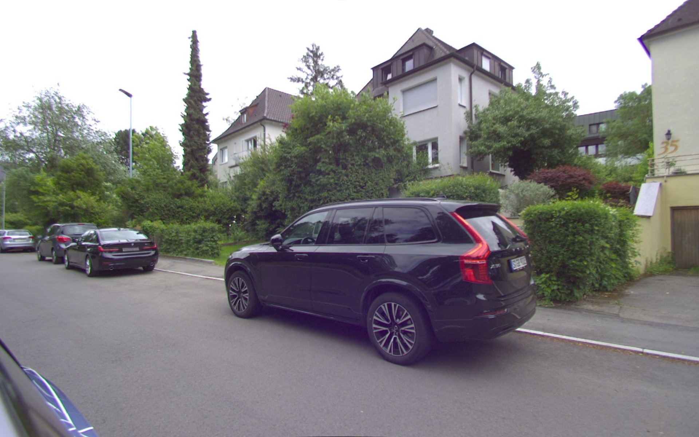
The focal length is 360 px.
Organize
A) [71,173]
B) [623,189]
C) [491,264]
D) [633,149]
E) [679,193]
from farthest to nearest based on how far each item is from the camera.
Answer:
[633,149], [71,173], [623,189], [679,193], [491,264]

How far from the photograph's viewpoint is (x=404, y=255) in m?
4.00

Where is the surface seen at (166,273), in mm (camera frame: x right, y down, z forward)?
(-5646, 1726, 11552)

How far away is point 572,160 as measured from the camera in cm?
1633

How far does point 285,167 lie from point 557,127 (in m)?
11.6

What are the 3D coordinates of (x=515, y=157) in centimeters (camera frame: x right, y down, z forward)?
(786, -268, 1667)

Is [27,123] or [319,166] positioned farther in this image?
[27,123]

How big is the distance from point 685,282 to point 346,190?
30.3ft

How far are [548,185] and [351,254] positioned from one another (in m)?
10.7

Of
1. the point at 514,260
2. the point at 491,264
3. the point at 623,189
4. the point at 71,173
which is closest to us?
the point at 491,264

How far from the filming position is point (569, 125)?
50.0 feet

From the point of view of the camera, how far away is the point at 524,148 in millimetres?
15323

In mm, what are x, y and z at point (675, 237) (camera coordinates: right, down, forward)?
(11204, 680, 12282)

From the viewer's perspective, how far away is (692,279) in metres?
9.02

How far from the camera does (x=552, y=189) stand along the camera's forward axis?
1197 cm

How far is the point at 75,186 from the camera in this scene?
23.4 metres

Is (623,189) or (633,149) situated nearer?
(623,189)

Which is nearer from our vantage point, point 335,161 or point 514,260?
point 514,260

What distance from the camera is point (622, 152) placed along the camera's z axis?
38443 mm

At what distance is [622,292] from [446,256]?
17.9 ft

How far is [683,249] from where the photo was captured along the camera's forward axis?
1216 cm

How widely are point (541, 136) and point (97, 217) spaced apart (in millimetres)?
25361

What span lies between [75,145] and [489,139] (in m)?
31.2
